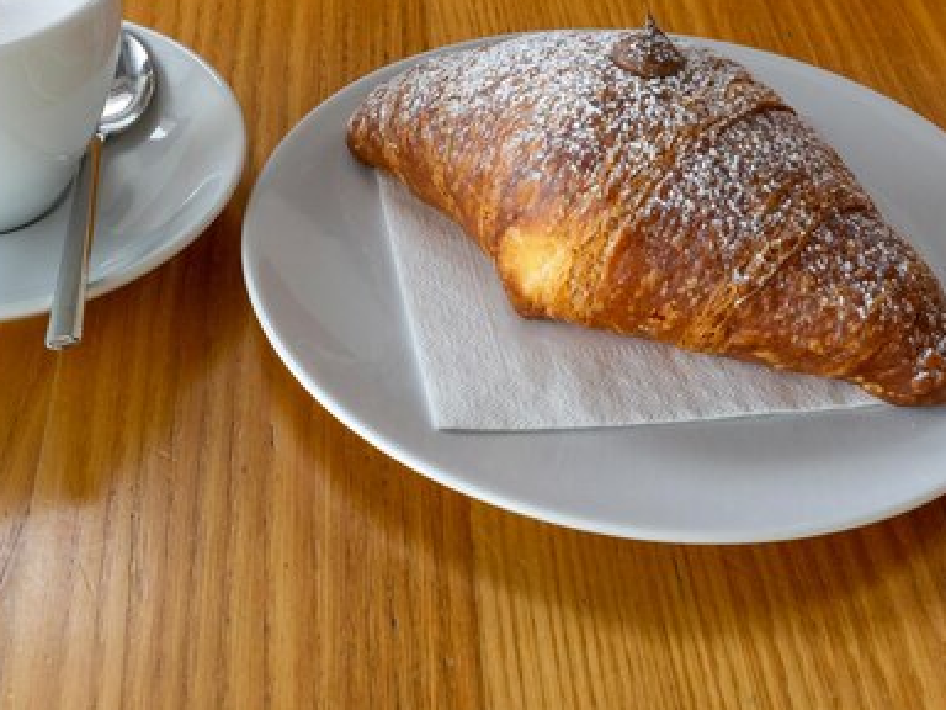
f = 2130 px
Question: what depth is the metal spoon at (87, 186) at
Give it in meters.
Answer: I'd estimate 0.568 meters.

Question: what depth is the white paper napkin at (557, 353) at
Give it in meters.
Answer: I'd estimate 0.525 meters.

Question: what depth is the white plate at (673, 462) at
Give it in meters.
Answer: I'd estimate 0.495 meters.

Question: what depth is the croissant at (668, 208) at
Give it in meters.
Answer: I'd estimate 0.515 meters.

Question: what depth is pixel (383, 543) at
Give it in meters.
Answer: I'd estimate 0.497 meters.

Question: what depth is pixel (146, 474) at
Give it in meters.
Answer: I'd estimate 0.511 meters.

